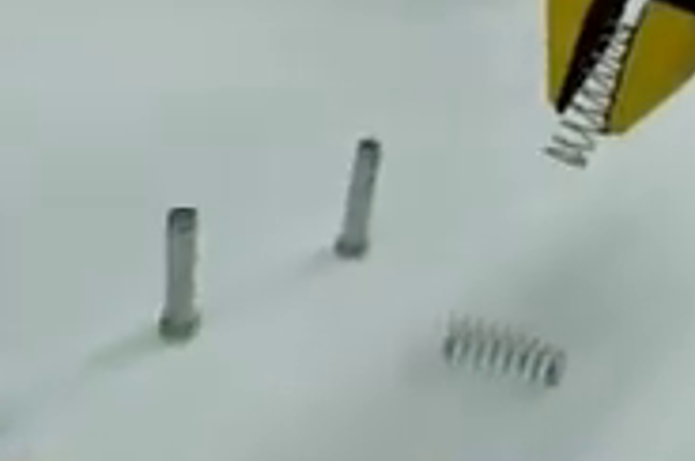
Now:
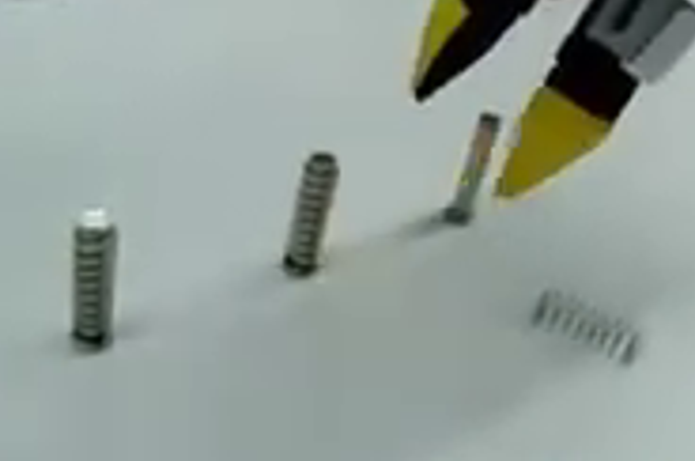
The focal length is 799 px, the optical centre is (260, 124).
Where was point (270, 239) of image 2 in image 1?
[143, 303]
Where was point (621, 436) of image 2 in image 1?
[549, 458]
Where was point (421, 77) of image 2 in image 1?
moved
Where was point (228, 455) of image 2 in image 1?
out of view
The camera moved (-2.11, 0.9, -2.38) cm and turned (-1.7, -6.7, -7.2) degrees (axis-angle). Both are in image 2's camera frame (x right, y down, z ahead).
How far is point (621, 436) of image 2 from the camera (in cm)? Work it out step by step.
In image 1: (549, 458)
Lens distortion: too large to triangulate
Estimated depth ≈ 28.2 cm
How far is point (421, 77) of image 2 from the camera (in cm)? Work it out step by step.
In image 1: it moved, so can't triangulate
Estimated depth ≈ 32.3 cm
